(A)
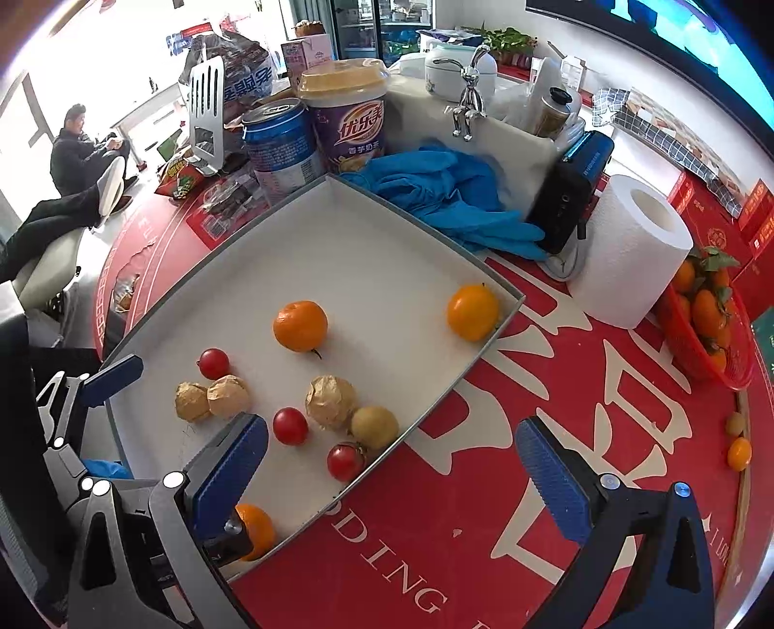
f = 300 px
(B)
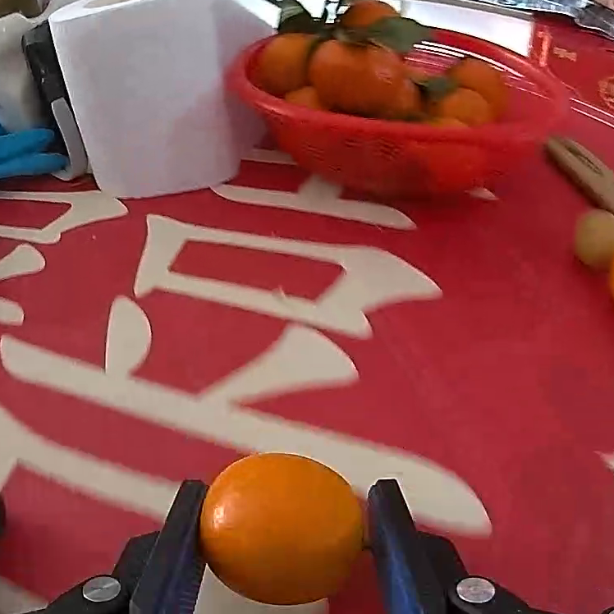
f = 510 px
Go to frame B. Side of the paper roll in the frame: left.
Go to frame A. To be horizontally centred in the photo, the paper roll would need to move left.
